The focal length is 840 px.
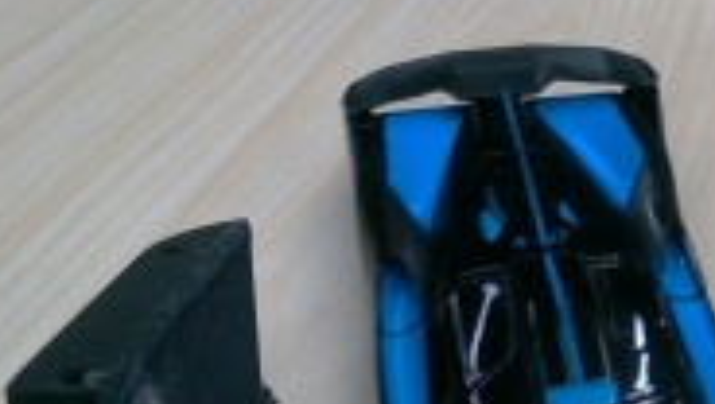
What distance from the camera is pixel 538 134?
0.170 m

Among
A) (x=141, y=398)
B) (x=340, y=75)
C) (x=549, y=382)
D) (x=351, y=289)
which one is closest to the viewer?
(x=141, y=398)

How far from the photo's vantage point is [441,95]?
7.31 inches

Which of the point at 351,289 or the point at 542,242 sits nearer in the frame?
the point at 542,242

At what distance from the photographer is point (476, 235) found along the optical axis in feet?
0.515

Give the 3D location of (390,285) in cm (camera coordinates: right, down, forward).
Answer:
(0.7, 1.5, 15.6)

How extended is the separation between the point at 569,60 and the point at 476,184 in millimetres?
40

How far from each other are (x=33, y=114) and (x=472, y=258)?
13.8 centimetres

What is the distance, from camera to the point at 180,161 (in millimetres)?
219

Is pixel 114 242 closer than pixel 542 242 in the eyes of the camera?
No

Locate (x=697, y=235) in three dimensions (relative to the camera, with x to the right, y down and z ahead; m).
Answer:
(0.080, 0.008, 0.188)

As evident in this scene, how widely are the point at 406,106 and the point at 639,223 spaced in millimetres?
58

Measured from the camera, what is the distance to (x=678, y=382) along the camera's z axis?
134 millimetres

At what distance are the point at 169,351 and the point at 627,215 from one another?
0.107 meters

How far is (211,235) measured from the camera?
0.095m

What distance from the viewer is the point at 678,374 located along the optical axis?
0.135m

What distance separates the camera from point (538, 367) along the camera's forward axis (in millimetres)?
136

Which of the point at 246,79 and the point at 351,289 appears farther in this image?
the point at 246,79

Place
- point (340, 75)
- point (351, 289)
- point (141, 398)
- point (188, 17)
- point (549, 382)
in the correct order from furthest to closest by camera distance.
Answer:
point (188, 17)
point (340, 75)
point (351, 289)
point (549, 382)
point (141, 398)

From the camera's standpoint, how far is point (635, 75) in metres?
0.178

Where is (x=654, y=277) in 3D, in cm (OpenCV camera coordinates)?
(5.5, 1.4, 14.9)

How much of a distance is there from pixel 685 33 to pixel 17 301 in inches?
7.44

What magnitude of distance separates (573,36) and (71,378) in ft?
0.657
